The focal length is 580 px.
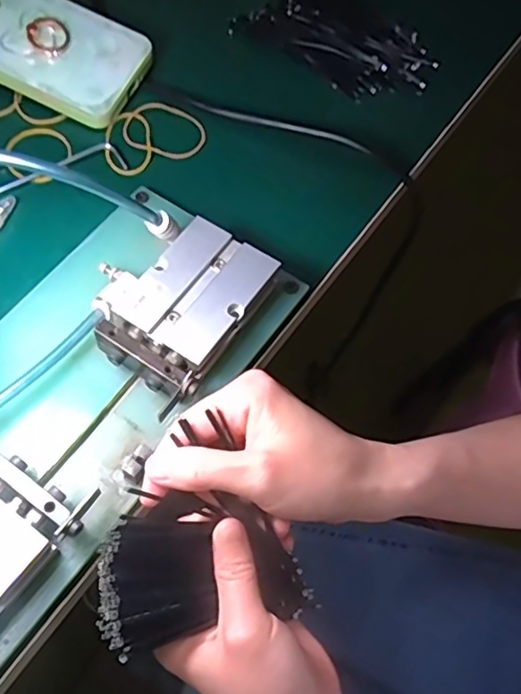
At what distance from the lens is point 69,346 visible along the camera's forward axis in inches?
11.41

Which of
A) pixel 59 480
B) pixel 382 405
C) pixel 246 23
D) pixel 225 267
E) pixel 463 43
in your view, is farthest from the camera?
pixel 382 405

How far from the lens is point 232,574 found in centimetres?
25.6

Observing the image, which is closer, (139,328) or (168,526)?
(168,526)

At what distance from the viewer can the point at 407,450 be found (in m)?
0.287

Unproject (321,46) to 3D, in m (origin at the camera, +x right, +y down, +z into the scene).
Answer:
(0.038, -0.202, 0.431)

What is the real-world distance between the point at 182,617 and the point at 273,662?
44 millimetres

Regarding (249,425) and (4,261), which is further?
(4,261)

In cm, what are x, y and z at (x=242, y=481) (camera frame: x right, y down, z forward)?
(-0.8, 5.8, 24.4)

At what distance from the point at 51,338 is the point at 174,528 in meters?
0.120

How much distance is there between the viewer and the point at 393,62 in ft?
1.417

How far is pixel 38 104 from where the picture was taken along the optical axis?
0.390 metres

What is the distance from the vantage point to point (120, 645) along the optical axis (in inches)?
9.08

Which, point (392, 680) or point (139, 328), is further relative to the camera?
point (392, 680)

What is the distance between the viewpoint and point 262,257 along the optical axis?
0.312m

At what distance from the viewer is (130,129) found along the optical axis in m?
0.392

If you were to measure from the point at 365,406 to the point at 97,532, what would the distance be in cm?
70.9

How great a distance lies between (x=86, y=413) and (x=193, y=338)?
0.217 feet

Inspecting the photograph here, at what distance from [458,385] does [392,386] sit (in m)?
0.094

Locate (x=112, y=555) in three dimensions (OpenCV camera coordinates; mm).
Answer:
(-65, 91, 241)

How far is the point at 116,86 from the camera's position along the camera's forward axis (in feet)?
1.277

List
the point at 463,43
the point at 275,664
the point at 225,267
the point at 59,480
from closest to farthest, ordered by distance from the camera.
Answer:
1. the point at 275,664
2. the point at 59,480
3. the point at 225,267
4. the point at 463,43

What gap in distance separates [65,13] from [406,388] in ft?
2.285
